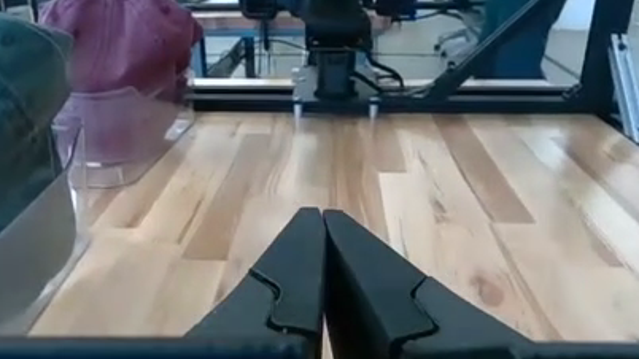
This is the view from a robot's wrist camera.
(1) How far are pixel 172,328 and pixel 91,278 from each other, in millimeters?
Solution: 90
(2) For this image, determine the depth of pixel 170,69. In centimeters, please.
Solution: 62.2
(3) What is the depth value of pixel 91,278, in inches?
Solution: 15.1
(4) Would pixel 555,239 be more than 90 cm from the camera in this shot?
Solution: Nope
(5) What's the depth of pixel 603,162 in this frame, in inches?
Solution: 22.4
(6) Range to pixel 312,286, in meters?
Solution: 0.072
